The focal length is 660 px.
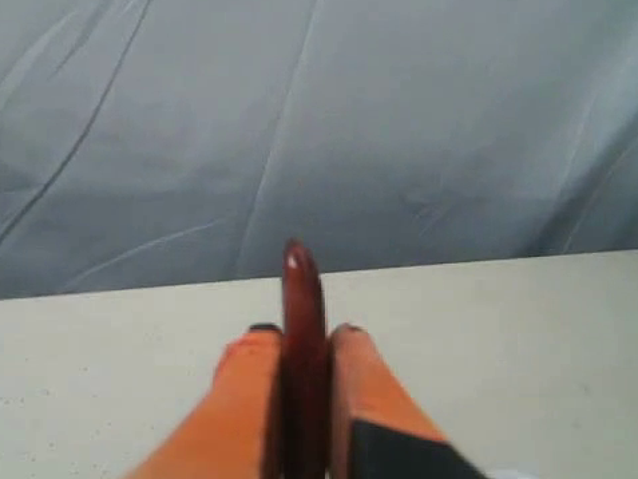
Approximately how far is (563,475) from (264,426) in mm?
431

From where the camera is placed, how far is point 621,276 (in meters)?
0.821

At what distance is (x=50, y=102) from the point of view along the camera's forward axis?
0.500 metres

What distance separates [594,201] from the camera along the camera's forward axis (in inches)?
38.20

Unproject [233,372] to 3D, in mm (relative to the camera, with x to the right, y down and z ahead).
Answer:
(-12, 19, 97)

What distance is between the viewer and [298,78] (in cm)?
59.9

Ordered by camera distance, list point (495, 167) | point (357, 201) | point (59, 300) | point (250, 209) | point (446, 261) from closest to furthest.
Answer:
point (59, 300) < point (250, 209) < point (357, 201) < point (495, 167) < point (446, 261)

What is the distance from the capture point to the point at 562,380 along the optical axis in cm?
56.5

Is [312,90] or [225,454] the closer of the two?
[225,454]

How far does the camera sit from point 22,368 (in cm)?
38.1

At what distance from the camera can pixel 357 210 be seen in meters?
0.737

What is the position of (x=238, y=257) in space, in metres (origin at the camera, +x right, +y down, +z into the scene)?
(-0.084, 0.019, 0.687)

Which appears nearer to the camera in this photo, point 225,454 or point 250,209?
point 225,454

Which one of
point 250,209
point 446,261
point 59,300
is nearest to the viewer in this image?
point 59,300

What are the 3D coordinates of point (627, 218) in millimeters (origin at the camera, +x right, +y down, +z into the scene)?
(480, -34, 1046)

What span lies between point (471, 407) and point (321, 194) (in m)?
0.286

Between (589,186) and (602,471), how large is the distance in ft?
1.800

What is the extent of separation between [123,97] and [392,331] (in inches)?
11.46

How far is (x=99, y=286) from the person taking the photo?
62.0 cm

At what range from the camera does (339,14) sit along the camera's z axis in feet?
1.905

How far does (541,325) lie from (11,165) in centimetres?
48.9

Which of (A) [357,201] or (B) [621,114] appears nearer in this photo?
(A) [357,201]

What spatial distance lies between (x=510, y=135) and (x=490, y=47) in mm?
134
